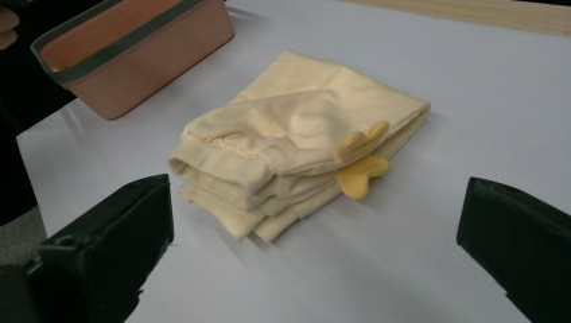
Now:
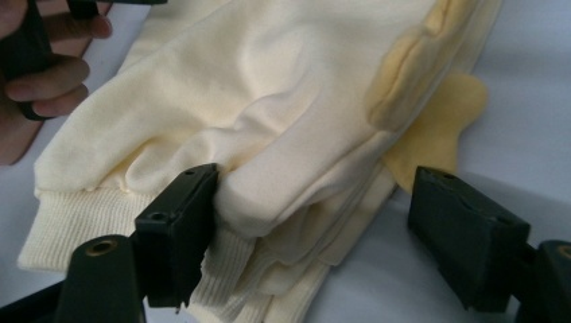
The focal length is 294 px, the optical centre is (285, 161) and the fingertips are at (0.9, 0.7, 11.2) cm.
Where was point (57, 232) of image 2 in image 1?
[187, 152]
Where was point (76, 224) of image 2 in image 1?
[196, 152]
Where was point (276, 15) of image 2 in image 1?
[314, 106]
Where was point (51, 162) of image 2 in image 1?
[198, 124]
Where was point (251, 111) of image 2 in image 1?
[289, 136]
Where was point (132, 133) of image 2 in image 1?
[233, 127]
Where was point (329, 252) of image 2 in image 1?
[301, 207]
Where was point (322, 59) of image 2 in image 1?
[327, 132]
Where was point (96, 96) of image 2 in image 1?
[224, 108]
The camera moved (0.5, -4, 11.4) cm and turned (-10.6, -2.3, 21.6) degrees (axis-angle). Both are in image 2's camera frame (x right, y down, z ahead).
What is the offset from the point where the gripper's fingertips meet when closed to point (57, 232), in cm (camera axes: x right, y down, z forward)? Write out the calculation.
Match in image 1: (187, 152)
Lens distortion: small
Without the rotation = (187, 152) rotated by (10.6, 2.3, -21.6) degrees = (192, 133)
Disparity in x = 192 - 57 = 135 px
Pixels from centre = 192 - 285 = -93 px
Depth = (focal length × move right - pixels from centre × move ahead) / disparity = (294 × 0.5 - (-93) × 11.4) / 135 = (147 - (-1060.2)) / 135 = 1207.2 / 135 = 8.9 cm
Right of the camera = (x - centre x) × depth / focal length = (57 - 285) × 8.9 / 294 = -6.9 cm
Down from the camera = (y - centre y) × depth / focal length = (232 - 161) × 8.9 / 294 = 2.1 cm
From the fingertips = (right, down, depth) - fingertips = (-6.9, 2.1, 8.9) - (0.9, 0.7, 11.2) = (-7.8, 1.4, -2.3) cm
Between the fingers? no
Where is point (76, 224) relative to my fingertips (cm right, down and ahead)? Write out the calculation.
Match in image 1: (196, 152)
Lens distortion: small
Without the rotation = (196, 152) rotated by (10.6, 2.3, -21.6) degrees = (200, 130)
Disparity in x = 200 - 76 = 124 px
Pixels from centre = 200 - 285 = -85 px
Depth = (focal length × move right - pixels from centre × move ahead) / disparity = (294 × 0.5 - (-85) × 11.4) / 124 = (147 - (-969)) / 124 = 1116 / 124 = 9.0 cm
Right of the camera = (x - centre x) × depth / focal length = (76 - 285) × 9.0 / 294 = -6.4 cm
Down from the camera = (y - centre y) × depth / focal length = (224 - 161) × 9.0 / 294 = 1.9 cm
From the fingertips = (right, down, depth) - fingertips = (-6.4, 1.9, 9.0) - (0.9, 0.7, 11.2) = (-7.3, 1.2, -2.2) cm
Between the fingers? no
